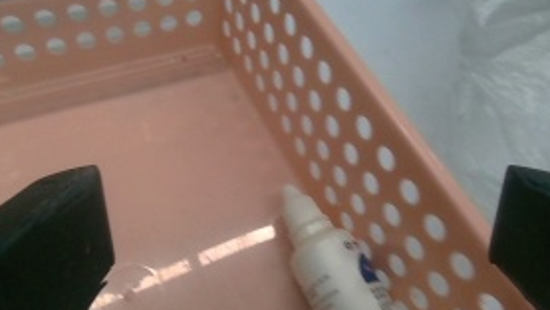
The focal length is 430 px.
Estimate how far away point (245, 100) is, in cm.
24.7
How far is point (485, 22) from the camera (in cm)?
30.8
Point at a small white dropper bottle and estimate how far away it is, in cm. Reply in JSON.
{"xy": [336, 281], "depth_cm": 17.1}
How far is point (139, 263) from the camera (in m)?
0.194
